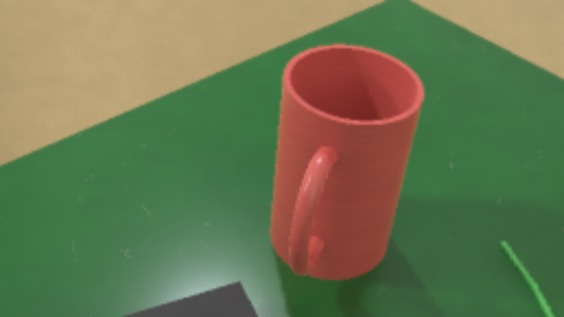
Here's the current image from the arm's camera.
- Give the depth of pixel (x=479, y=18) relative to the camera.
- Pixel (x=479, y=18) sits about 211.1 centimeters away.
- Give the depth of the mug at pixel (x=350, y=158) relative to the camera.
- The mug at pixel (x=350, y=158) sits about 33.8 centimeters away.
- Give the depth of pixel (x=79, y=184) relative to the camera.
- Pixel (x=79, y=184) sits about 44.1 centimeters away.
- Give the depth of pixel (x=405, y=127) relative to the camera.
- Pixel (x=405, y=127) sits about 33.8 centimeters away.
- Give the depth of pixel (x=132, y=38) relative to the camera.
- Pixel (x=132, y=38) sits about 185.5 centimeters away.
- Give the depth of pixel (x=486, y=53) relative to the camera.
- Pixel (x=486, y=53) sits about 60.4 centimeters away.
